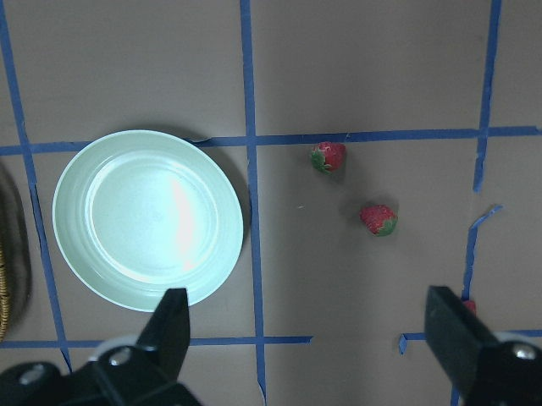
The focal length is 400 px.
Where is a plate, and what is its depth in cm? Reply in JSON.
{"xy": [147, 219], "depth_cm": 42.7}
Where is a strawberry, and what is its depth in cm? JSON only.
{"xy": [328, 154], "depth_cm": 37.9}
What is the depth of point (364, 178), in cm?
41.6
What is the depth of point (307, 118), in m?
0.401
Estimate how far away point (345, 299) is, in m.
0.452
